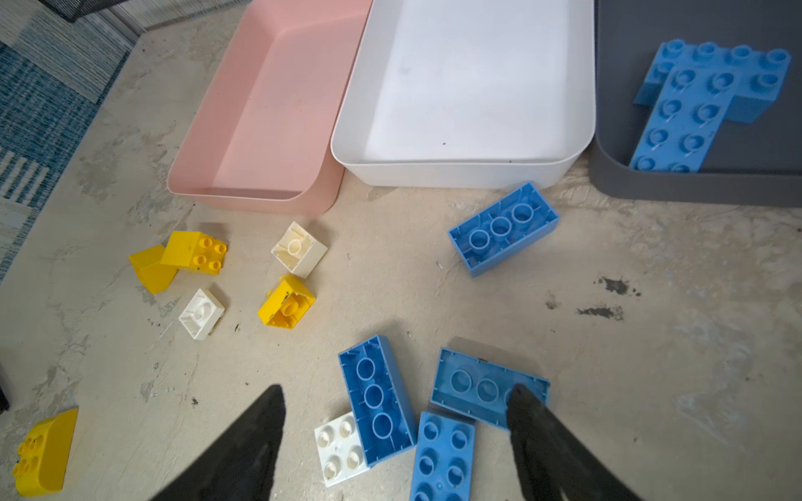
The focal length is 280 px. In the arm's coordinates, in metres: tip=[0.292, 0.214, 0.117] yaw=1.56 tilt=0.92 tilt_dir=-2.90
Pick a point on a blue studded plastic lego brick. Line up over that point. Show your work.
Blue studded plastic lego brick: pixel (377, 392)
Where the gripper would land: (441, 393)
Gap right in the image ≈ -0.042 m
Gap up in the image ≈ 0.002 m
Image right, in the arm's axes = (cos(yaw), sin(yaw)) = (cos(1.56), sin(1.56)) = (0.011, 1.000)
Image up, in the arm's axes = (-sin(yaw), cos(yaw)) = (-1.000, 0.011)
Move = gap right × image right + gap up × image up = -0.042 × (0.011, 1.000) + 0.002 × (-1.000, 0.011) = (-0.002, -0.042) m
New position = tip + move = (0.292, 0.214) + (-0.002, -0.042) = (0.290, 0.172) m
Distance to move = √((-0.002)² + (-0.042)²) = 0.042 m
Lined up before the move (within 0.02 m)? 0.042 ≥ 0.02, so no
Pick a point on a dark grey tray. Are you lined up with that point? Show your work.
Dark grey tray: pixel (731, 176)
Where the gripper would land: (441, 393)
Gap right in the image ≈ 0.158 m
Gap up in the image ≈ 0.094 m
Image right, in the arm's axes = (cos(yaw), sin(yaw)) = (cos(1.56), sin(1.56)) = (0.011, 1.000)
Image up, in the arm's axes = (-sin(yaw), cos(yaw)) = (-1.000, 0.011)
Move = gap right × image right + gap up × image up = 0.158 × (0.011, 1.000) + 0.094 × (-1.000, 0.011) = (-0.092, 0.159) m
New position = tip + move = (0.292, 0.214) + (-0.092, 0.159) = (0.200, 0.373) m
Distance to move = √((-0.092)² + 0.159²) = 0.184 m
Lined up (within 0.02 m)? 0.184 ≥ 0.02, so no
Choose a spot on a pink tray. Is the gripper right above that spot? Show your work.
Pink tray: pixel (255, 160)
Where the gripper would land: (441, 393)
Gap right in the image ≈ -0.192 m
Gap up in the image ≈ 0.219 m
Image right, in the arm's axes = (cos(yaw), sin(yaw)) = (cos(1.56), sin(1.56)) = (0.011, 1.000)
Image up, in the arm's axes = (-sin(yaw), cos(yaw)) = (-1.000, 0.011)
Move = gap right × image right + gap up × image up = -0.192 × (0.011, 1.000) + 0.219 × (-1.000, 0.011) = (-0.221, -0.190) m
New position = tip + move = (0.292, 0.214) + (-0.221, -0.190) = (0.071, 0.024) m
Distance to move = √((-0.221)² + (-0.190)²) = 0.291 m
Lined up (within 0.02 m)? 0.291 ≥ 0.02, so no
